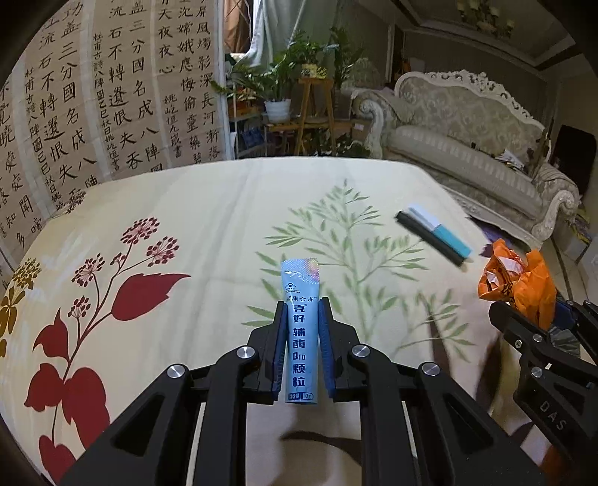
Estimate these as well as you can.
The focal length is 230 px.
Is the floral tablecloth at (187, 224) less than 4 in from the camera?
no

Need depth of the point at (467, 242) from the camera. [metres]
0.229 m

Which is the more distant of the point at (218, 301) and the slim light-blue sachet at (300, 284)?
the point at (218, 301)

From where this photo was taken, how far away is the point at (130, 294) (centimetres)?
16.7 cm

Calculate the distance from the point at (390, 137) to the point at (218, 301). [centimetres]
168.5 cm

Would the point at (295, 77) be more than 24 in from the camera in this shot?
yes

